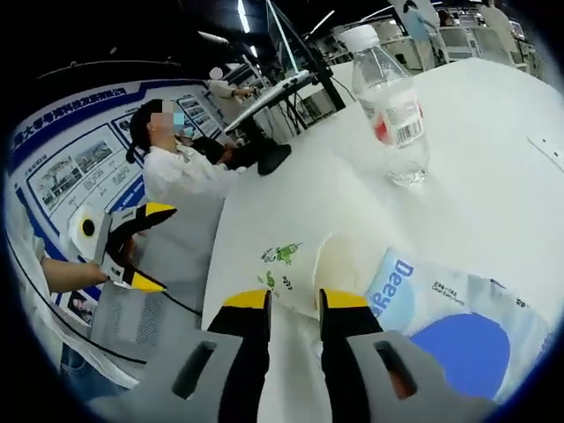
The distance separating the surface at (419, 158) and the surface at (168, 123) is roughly 845 millimetres.
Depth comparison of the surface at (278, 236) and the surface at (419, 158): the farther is the surface at (278, 236).
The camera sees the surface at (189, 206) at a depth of 398 millimetres.
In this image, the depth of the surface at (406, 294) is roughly 105 millimetres.
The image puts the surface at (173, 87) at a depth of 3003 millimetres.
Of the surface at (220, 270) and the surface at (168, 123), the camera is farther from the surface at (168, 123).
